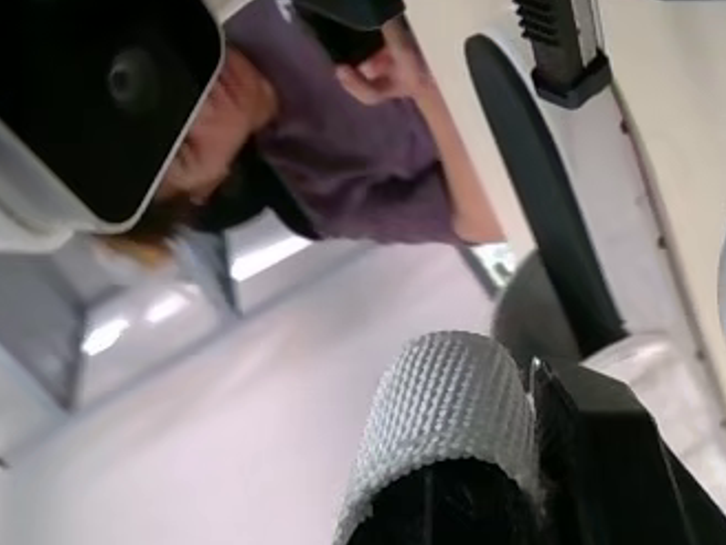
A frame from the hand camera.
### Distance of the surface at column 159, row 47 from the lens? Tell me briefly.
Close to 5.1 in.

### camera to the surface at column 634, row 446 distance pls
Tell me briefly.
Roughly 2.7 in.

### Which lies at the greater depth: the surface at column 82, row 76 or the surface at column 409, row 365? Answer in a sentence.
I think the surface at column 82, row 76.

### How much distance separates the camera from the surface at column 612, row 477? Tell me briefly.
Roughly 2.6 in from the viewpoint.

